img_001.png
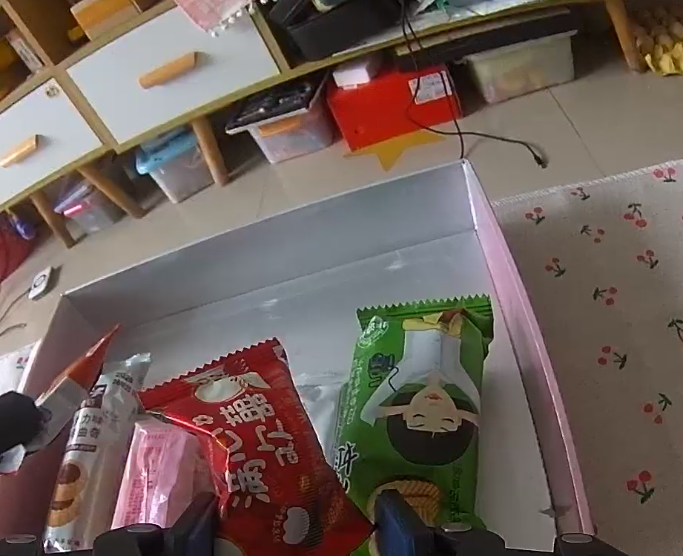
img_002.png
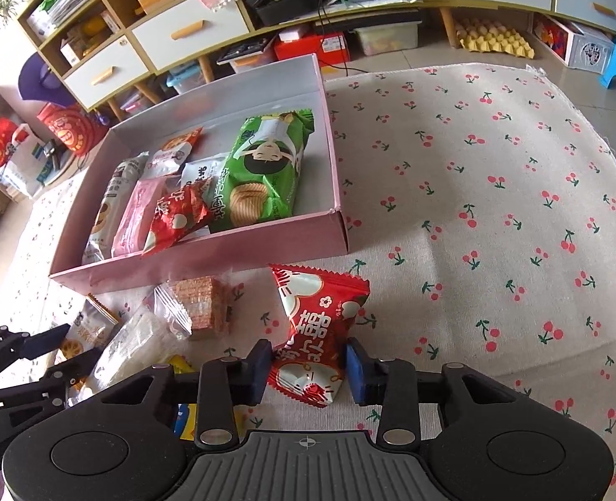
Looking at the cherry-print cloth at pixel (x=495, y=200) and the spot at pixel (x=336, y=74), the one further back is the spot at pixel (x=336, y=74).
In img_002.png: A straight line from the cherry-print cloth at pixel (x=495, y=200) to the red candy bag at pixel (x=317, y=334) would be 0.15 m long.
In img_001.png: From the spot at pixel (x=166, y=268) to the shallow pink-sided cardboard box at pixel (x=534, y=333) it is 0.21 m.
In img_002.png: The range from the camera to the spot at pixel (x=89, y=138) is 1.14 m.
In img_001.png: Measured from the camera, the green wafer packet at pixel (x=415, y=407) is 0.18 m away.
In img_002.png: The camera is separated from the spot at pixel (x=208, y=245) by 0.18 m.
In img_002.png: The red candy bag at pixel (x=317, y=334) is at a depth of 0.12 m.
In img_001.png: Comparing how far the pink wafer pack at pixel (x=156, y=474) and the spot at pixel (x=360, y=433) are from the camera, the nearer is the spot at pixel (x=360, y=433).
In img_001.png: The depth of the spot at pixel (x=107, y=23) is 0.87 m.
